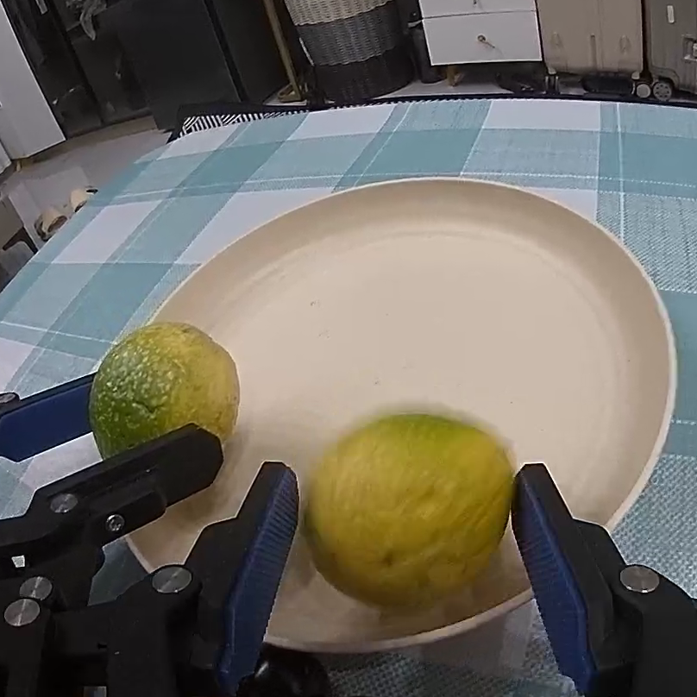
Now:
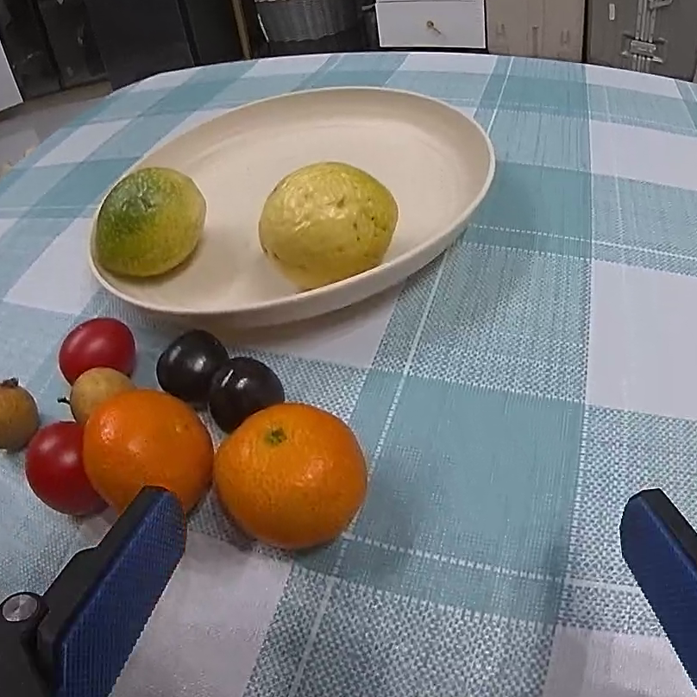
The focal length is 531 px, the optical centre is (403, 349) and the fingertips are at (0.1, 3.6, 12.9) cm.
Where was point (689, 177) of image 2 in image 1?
out of view
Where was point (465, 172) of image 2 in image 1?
[624, 338]
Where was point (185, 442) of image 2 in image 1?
out of view
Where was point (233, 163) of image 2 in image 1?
[279, 300]
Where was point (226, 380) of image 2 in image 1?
out of view
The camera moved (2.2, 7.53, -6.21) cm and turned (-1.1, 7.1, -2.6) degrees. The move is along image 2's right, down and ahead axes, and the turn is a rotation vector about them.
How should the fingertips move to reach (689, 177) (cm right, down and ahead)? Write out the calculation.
In image 1: out of view, so can't triangulate
Estimated depth ≈ 24.6 cm
Right of the camera ≈ 15.5 cm
Down from the camera ≈ -9.4 cm
From the fingertips = (right, down, depth) − fingertips = (15.5, -9.4, 24.6) − (0.1, 3.6, 12.9) = (15.4, -13.0, 11.7) cm
Would closing now pinch that exact spot? no
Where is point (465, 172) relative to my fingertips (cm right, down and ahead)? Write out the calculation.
In image 1: (624, 338)
Lens distortion: small
Without the rotation = (624, 338) rotated by (1.1, -7.1, 2.6) degrees = (551, 337)
Disparity in y = 337 − 172 = 165 px
Pixels from centre = 337 − 349 = -12 px
Depth = (focal length × move down − pixels from centre × move ahead) ÷ disparity = (531 × 7.53 − (-12) × (-6.21)) ÷ 165 = (3998.43 − 74.52) ÷ 165 = 3923.91 ÷ 165 = 23.8 cm
Right of the camera ≈ 2.9 cm
Down from the camera ≈ -8.4 cm
From the fingertips = (right, down, depth) − fingertips = (2.9, -8.4, 23.8) − (0.1, 3.6, 12.9) = (2.8, -12.0, 10.9) cm
Would closing now pinch that exact spot? no
